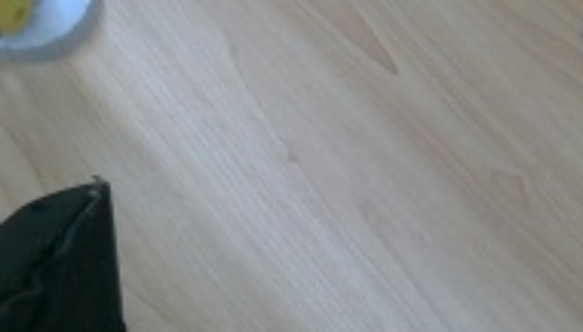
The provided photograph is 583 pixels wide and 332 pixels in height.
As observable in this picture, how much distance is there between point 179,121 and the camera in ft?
0.953

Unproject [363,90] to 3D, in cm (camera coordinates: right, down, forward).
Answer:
(3.3, -3.4, 30.1)

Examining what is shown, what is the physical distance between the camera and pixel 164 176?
0.284 meters

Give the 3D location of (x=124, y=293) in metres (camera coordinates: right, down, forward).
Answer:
(-0.066, 0.051, 0.271)

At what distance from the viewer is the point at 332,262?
0.281 m

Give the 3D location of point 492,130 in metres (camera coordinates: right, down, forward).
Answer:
(0.093, -0.016, 0.302)

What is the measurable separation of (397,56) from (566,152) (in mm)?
90

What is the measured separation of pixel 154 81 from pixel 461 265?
155 mm

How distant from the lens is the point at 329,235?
0.931 ft

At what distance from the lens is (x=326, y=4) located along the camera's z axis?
1.019 feet

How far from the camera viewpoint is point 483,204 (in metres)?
0.293

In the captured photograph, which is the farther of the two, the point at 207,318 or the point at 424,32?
the point at 424,32

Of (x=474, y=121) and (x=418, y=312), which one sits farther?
(x=474, y=121)

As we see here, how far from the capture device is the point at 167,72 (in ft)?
0.969

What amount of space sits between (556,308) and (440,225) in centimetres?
6.3

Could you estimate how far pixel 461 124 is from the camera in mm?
302

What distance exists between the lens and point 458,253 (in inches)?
11.28

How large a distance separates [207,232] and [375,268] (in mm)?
73

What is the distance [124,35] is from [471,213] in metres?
0.172

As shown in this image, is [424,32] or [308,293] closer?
[308,293]

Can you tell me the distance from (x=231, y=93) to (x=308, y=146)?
4.1 cm
